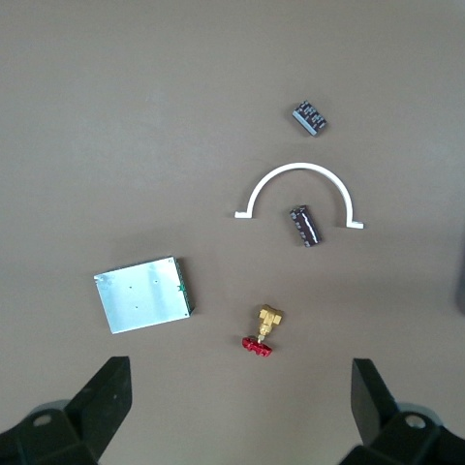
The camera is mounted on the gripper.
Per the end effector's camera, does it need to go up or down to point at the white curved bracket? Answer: up
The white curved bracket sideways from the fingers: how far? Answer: 15.1 cm right
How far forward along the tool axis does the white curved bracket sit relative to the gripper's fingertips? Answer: roughly 41.8 cm
